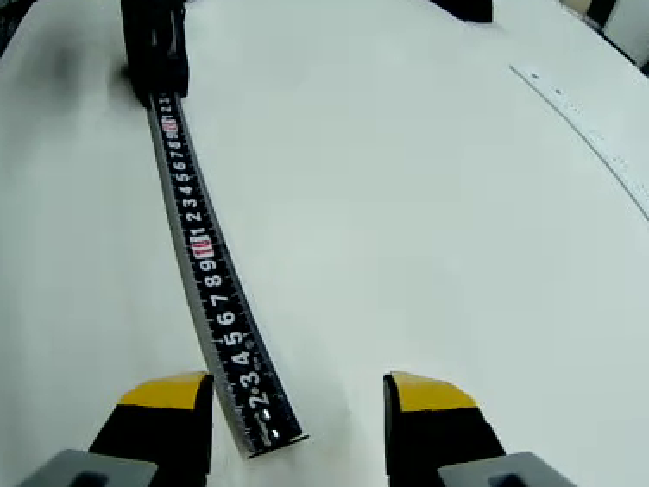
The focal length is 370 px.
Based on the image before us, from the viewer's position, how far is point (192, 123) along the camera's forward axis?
23.3 cm

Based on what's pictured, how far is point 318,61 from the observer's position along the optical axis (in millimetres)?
296

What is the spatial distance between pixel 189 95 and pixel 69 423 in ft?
0.775

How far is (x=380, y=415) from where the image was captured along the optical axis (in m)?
0.156

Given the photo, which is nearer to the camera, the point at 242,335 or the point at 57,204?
the point at 242,335

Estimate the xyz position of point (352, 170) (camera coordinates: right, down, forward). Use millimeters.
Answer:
(19, -47, 231)

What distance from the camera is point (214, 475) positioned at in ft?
0.427

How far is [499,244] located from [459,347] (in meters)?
0.079

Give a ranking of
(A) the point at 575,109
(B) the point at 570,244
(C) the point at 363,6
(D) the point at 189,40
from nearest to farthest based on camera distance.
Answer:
(B) the point at 570,244
(D) the point at 189,40
(A) the point at 575,109
(C) the point at 363,6

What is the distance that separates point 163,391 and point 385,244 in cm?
14.5

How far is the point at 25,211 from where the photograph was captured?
17.5 centimetres

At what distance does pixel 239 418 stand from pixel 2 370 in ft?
0.425

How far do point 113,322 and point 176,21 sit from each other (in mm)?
203

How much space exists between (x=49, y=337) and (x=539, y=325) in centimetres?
27.3

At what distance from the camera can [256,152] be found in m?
0.226

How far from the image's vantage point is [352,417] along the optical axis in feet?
0.506

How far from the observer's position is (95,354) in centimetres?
14.6

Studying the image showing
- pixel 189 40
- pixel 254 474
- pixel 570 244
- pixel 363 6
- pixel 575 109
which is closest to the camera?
pixel 254 474

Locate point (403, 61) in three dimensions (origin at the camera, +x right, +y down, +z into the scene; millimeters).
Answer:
(80, -174, 320)

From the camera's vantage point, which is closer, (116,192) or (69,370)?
(69,370)

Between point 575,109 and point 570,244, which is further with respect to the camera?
point 575,109

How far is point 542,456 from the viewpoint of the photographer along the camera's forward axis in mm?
150

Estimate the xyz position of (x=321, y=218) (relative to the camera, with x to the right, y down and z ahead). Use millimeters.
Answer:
(-1, -14, 208)
